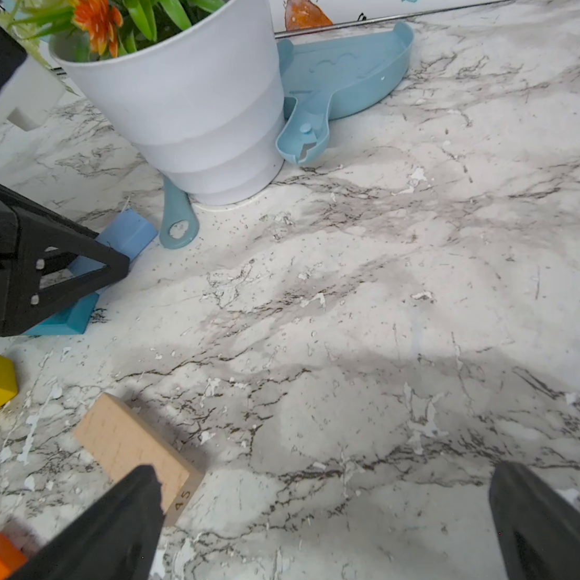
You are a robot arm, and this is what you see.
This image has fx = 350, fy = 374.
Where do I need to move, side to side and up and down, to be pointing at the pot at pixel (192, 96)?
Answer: left: 7.0 centimetres, then up: 8.9 centimetres
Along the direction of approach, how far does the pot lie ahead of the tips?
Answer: about 14.9 centimetres
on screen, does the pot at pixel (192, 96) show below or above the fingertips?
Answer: above
